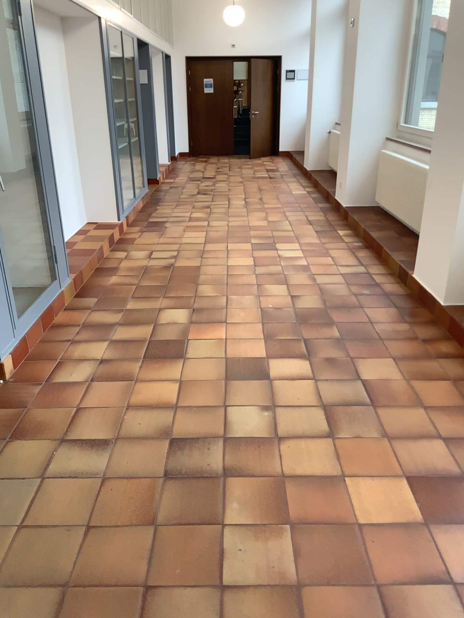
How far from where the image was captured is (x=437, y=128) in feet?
11.8

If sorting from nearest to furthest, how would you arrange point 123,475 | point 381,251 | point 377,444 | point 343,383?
point 123,475, point 377,444, point 343,383, point 381,251

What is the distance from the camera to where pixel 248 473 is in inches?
83.7

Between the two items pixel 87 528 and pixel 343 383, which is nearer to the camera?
pixel 87 528

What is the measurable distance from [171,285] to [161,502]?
241 cm

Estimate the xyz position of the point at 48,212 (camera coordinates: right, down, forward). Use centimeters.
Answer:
(-130, -64, 366)

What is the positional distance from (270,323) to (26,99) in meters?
2.21

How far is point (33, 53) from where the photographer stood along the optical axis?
331 centimetres

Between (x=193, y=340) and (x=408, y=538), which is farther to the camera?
(x=193, y=340)

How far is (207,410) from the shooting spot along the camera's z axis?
8.38 feet

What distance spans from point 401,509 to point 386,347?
1373 millimetres

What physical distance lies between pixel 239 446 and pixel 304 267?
8.31 ft

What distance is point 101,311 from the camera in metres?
3.69

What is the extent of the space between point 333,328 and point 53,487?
80.4 inches

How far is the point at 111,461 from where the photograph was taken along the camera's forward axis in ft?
7.21

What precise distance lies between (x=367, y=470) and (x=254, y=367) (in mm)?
978

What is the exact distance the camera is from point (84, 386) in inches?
109

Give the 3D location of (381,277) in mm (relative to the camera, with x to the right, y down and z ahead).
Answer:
(1274, -208, 4328)

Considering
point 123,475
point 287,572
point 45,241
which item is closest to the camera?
point 287,572

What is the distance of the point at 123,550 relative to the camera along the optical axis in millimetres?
1768

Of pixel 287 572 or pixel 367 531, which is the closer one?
pixel 287 572

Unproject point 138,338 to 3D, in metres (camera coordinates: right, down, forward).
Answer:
(-0.60, 0.23, 3.30)

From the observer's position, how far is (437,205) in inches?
143
